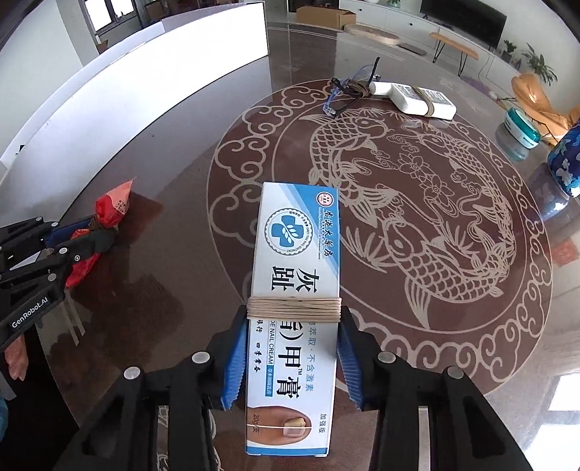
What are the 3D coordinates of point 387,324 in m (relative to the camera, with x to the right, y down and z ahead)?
(0.059, 0.053, 0.127)

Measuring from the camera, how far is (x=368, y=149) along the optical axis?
19.1 centimetres

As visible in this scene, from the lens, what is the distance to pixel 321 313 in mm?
103

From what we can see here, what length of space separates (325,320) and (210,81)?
327 millimetres

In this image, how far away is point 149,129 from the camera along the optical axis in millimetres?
230

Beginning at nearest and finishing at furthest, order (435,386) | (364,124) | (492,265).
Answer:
(435,386) < (492,265) < (364,124)

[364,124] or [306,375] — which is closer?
[306,375]

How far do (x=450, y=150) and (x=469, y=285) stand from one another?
0.472 feet

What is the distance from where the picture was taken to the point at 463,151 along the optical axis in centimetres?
19.4

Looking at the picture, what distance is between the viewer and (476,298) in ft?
0.420

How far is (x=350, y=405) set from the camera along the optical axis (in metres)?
0.107

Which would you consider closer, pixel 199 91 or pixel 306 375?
pixel 306 375

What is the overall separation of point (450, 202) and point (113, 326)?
283 mm

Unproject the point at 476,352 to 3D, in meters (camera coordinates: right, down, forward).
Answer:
(0.129, 0.078, 0.111)

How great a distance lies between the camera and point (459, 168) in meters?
0.183

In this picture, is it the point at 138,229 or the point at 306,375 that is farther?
the point at 138,229

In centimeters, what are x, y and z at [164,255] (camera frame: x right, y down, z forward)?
(-9.0, 1.3, 15.4)

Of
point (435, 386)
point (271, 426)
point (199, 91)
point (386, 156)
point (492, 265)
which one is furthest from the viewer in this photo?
point (199, 91)

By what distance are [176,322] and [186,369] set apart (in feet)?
0.251

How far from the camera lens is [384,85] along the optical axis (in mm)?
213

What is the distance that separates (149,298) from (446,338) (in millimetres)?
202

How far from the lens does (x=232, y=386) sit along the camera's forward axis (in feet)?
0.232

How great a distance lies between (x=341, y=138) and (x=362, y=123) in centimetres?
3.7
